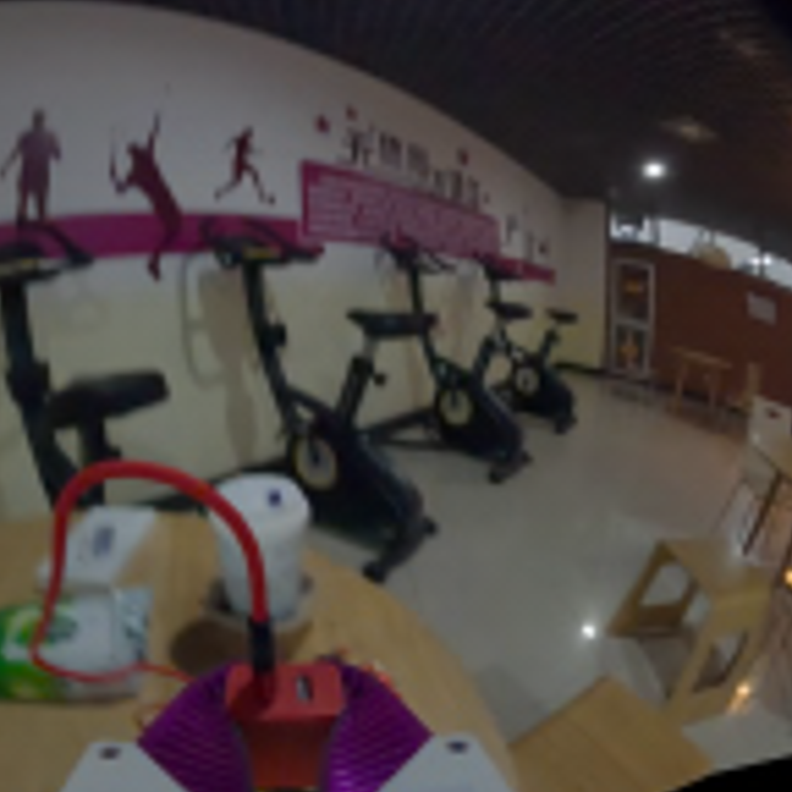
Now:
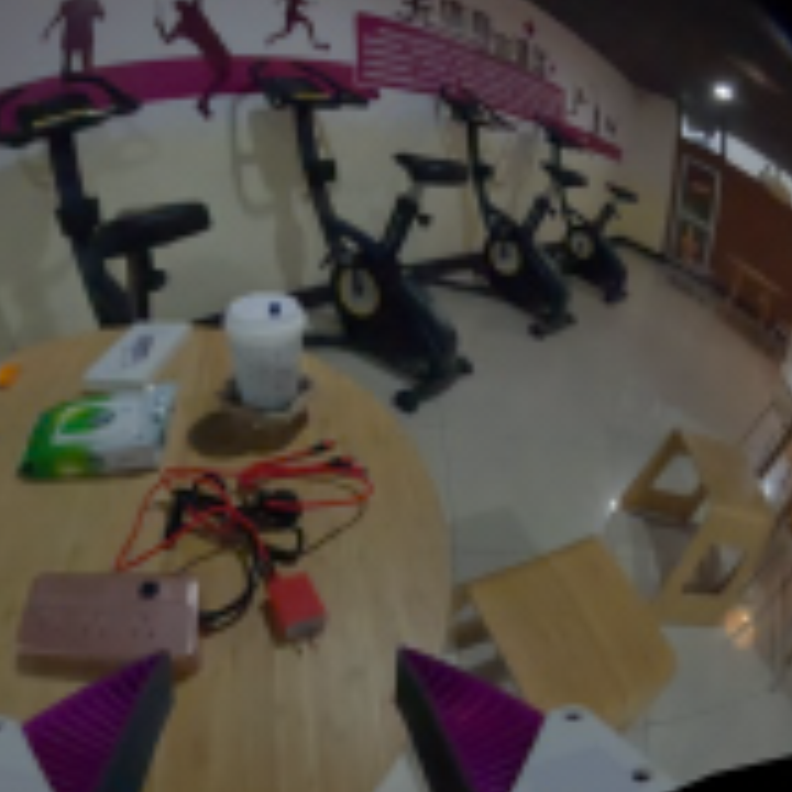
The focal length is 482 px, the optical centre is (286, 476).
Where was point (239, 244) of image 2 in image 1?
[190, 418]
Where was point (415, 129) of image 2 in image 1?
[358, 284]
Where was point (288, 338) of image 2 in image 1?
[291, 532]
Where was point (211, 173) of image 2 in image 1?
[162, 340]
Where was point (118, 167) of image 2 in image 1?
[69, 329]
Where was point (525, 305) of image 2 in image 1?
[479, 452]
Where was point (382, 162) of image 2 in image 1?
[332, 321]
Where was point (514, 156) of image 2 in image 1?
[454, 300]
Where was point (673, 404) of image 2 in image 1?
[641, 517]
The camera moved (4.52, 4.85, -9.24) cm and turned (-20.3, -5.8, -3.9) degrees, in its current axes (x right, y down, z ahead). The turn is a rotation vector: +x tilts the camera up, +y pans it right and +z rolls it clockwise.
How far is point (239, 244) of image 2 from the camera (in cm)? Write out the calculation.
In image 1: (190, 418)
Lens distortion: too large to triangulate
Depth ≈ 229.1 cm
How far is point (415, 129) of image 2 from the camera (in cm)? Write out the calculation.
In image 1: (358, 284)
Lens distortion: too large to triangulate
Depth ≈ 232.2 cm
